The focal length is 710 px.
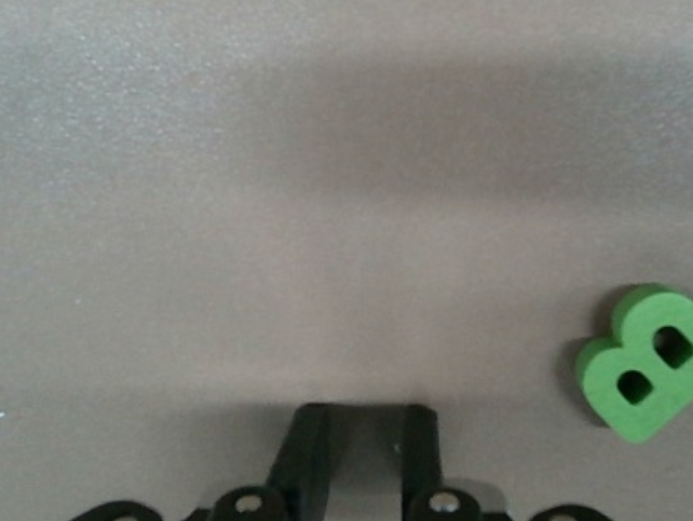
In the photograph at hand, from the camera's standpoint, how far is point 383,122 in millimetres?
147

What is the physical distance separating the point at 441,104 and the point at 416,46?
1.3 centimetres

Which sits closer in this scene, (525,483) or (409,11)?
(409,11)

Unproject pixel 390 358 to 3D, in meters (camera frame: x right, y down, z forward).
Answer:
(0.010, 0.022, 0.158)

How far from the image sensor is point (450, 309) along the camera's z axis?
0.155 metres

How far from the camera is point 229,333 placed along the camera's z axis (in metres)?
0.160

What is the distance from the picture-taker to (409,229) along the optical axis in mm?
152

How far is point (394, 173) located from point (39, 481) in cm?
10.8

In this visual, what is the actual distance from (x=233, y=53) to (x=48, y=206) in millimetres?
52

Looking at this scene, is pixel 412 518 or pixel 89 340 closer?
pixel 412 518

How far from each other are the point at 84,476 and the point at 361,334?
72 millimetres

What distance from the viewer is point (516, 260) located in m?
0.152

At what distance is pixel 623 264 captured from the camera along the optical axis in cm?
15.0

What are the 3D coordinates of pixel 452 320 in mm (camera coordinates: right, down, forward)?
(24, 13, 155)

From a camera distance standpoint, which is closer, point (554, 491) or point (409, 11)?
point (409, 11)

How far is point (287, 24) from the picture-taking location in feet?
0.471

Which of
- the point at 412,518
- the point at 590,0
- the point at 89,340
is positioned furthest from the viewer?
the point at 89,340

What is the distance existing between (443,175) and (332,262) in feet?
0.100

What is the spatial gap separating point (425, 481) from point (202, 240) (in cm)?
6.8

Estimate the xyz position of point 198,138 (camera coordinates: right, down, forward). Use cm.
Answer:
(-3.1, -2.6, 15.0)

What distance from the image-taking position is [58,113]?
151mm

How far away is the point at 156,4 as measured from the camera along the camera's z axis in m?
0.145

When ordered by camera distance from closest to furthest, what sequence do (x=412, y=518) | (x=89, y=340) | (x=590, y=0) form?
(x=412, y=518), (x=590, y=0), (x=89, y=340)
